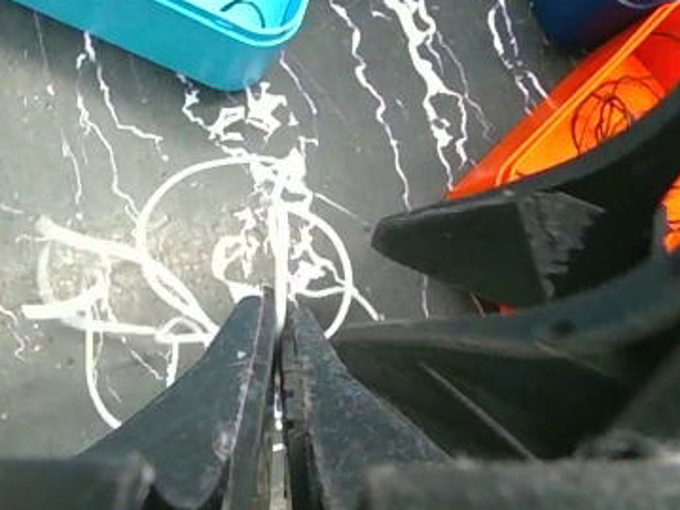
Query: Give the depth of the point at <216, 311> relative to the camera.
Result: 36.6 centimeters
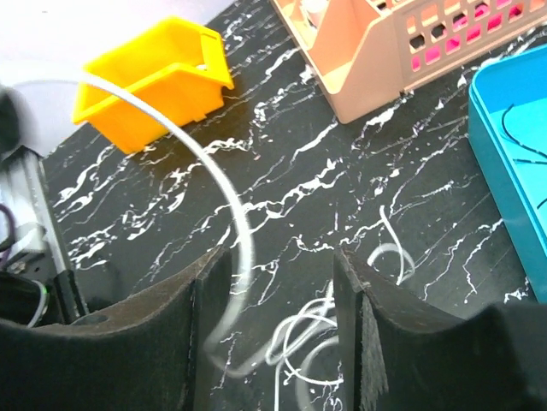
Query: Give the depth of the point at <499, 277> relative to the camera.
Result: 24.1 centimeters
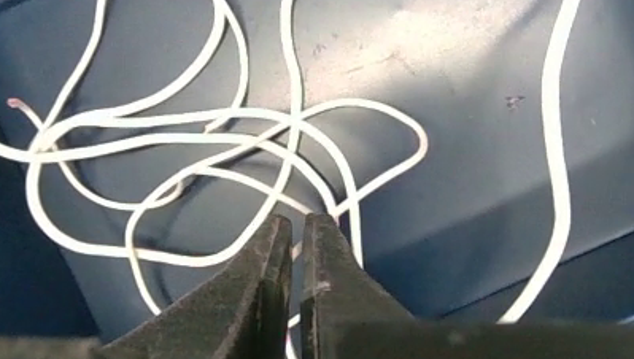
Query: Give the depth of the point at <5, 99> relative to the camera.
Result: 20.3 centimeters
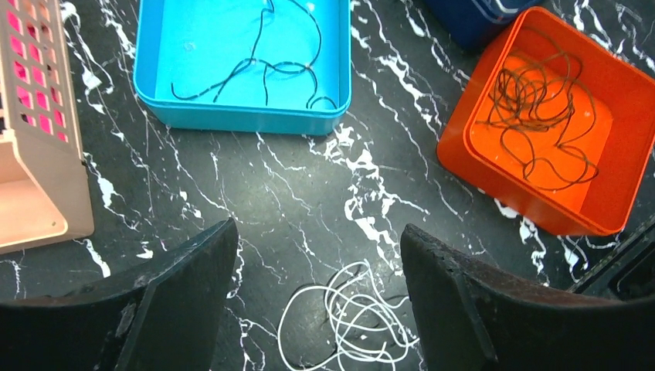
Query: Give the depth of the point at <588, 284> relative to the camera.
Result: 36.7 centimeters
